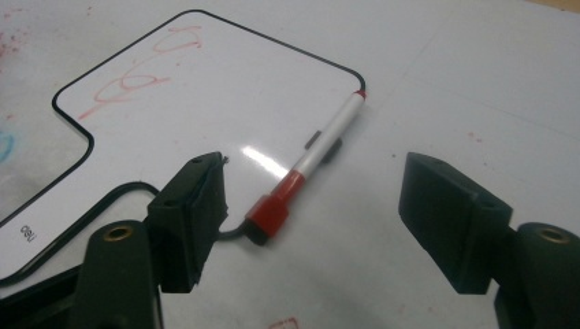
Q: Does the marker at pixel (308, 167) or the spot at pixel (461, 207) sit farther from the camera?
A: the marker at pixel (308, 167)
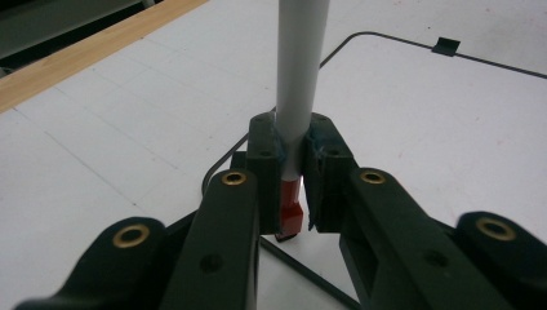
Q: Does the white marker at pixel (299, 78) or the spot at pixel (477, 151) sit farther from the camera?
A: the spot at pixel (477, 151)
